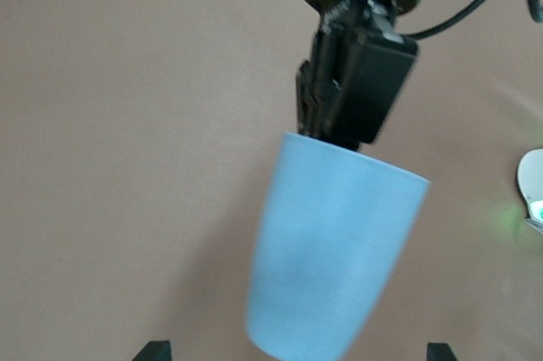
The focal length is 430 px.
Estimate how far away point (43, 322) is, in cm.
57.5
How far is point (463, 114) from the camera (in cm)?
88.0
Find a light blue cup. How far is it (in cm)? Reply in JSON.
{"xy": [341, 209], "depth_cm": 20.1}
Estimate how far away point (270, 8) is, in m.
0.805
